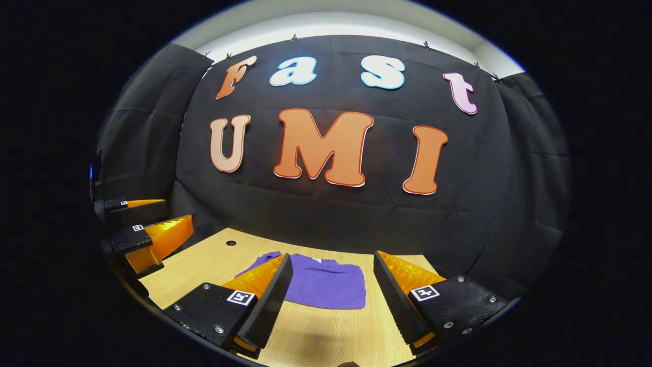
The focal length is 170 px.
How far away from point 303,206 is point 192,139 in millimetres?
778

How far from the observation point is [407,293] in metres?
0.069

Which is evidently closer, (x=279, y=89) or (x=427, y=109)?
(x=427, y=109)

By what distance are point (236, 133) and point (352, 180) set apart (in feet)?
1.845

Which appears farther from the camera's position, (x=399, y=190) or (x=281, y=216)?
(x=281, y=216)

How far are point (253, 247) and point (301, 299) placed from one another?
0.413 metres

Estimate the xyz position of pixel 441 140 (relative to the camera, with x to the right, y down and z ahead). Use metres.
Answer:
(0.456, -0.217, 0.507)

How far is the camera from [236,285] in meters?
0.079

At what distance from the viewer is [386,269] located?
0.105m

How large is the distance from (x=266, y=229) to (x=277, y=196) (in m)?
0.231

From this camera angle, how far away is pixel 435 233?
0.627 m

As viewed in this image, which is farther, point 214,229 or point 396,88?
point 214,229

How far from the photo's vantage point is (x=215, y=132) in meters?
0.631

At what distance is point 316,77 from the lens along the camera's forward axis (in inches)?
20.64

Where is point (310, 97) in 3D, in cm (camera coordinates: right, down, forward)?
(-6.2, -40.2, 54.5)

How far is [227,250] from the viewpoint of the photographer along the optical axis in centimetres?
58.8

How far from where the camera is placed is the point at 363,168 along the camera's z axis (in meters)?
0.583
